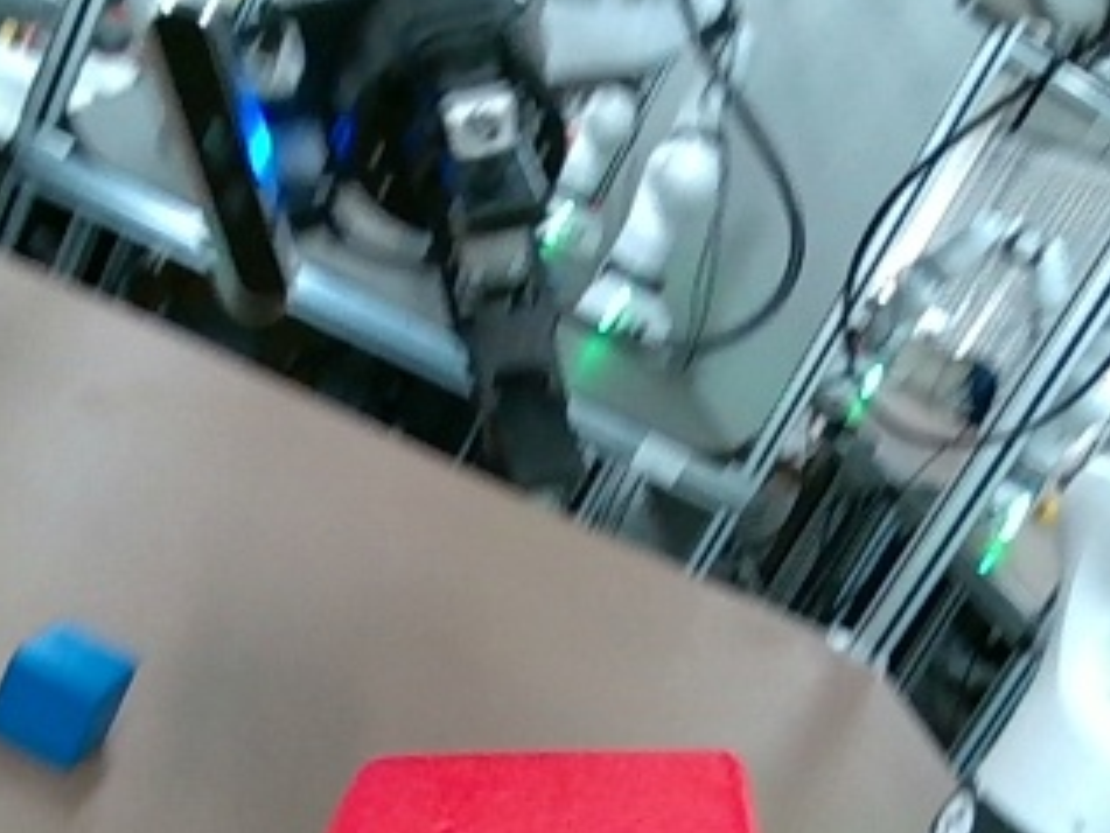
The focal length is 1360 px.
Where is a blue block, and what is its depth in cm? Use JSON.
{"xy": [68, 680], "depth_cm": 69.4}
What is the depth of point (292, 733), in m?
0.850
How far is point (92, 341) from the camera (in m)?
1.304
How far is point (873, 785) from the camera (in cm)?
128.1
